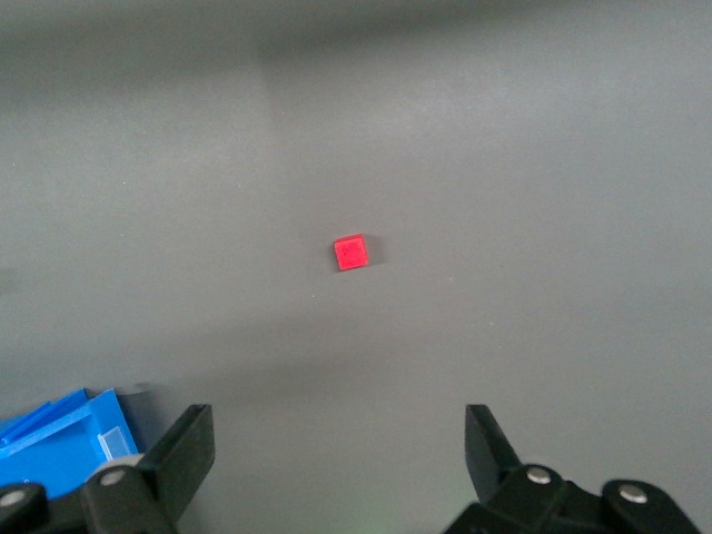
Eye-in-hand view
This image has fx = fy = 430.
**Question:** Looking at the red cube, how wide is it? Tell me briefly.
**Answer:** Somewhere near 0.039 metres.

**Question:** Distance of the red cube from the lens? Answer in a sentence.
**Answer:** The depth is 0.567 metres.

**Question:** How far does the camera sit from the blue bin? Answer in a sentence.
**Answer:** I'd say 0.626 metres.

